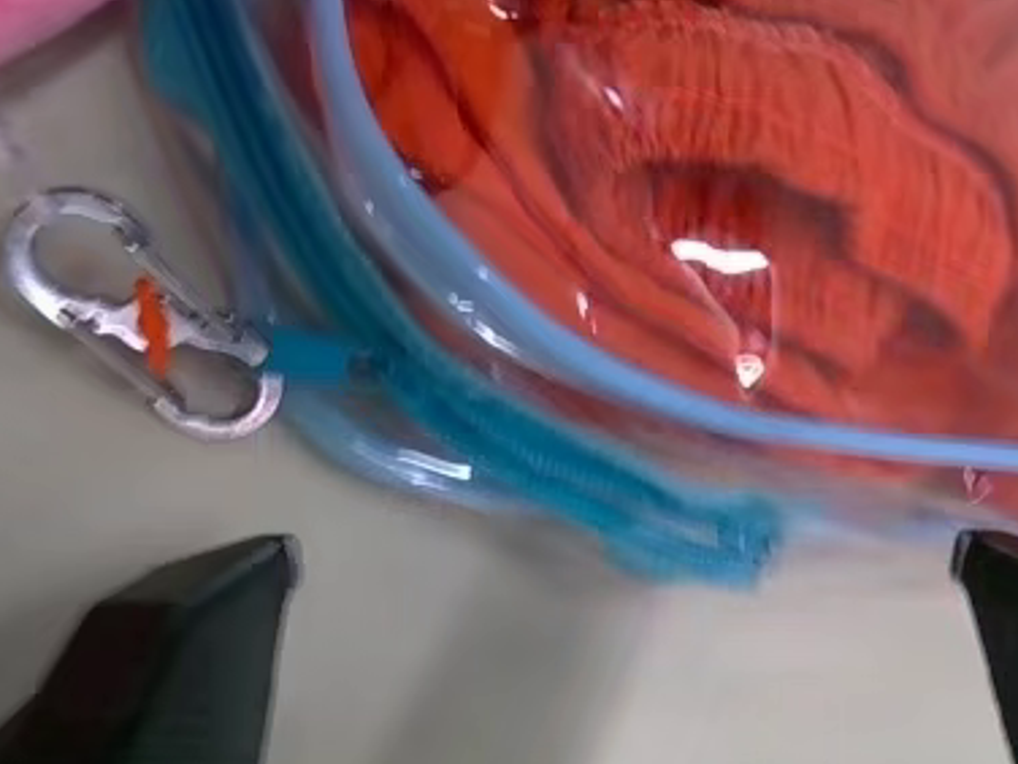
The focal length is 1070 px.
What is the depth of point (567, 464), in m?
0.138
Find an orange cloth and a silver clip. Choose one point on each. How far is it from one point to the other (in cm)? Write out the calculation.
Orange cloth: at (762, 96), depth ≈ 13.2 cm
Silver clip: at (117, 329), depth ≈ 12.3 cm
Offset across the image ≈ 8.2 cm
Depth offset = 13.2 − 12.3 = 0.9 cm
Total distance = √(offset across the image² + depth offset²) = √(8.2² + 0.9²) = 8.2 cm
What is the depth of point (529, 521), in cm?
15.0
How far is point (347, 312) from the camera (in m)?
0.126
